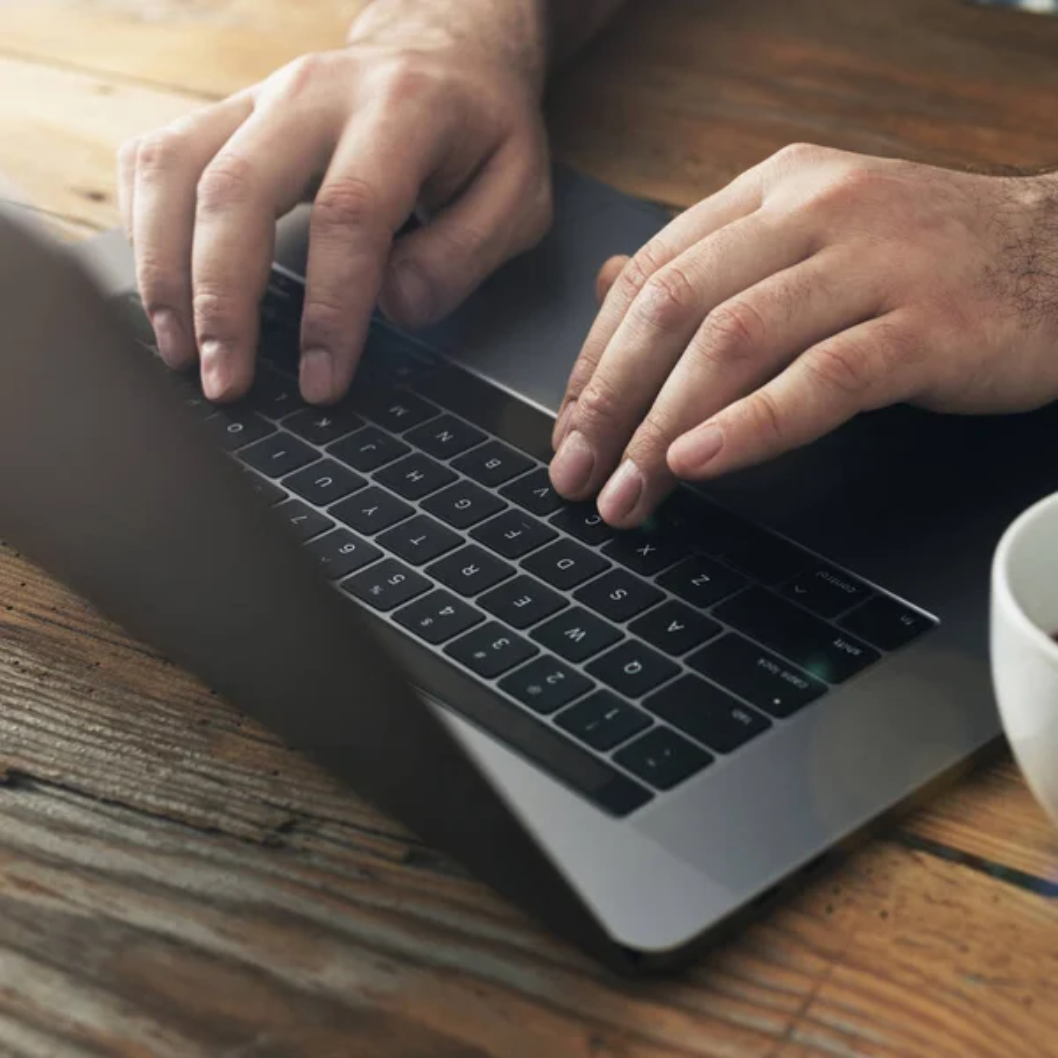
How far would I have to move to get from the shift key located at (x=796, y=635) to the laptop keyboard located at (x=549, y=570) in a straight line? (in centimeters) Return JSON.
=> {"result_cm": 7.0}
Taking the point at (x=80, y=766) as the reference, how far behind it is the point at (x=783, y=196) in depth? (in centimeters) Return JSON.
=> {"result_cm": 11.1}
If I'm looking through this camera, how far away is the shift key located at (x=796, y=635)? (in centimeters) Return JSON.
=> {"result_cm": 58.1}
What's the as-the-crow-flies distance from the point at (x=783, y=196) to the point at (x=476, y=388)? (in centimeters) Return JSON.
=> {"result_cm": 11.0}
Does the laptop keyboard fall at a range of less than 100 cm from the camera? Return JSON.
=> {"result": true}
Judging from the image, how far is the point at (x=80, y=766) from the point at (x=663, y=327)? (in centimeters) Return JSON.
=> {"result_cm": 21.1}
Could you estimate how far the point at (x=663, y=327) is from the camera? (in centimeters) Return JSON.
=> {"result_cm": 65.8}
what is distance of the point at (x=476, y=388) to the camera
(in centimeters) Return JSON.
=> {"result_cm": 69.8}
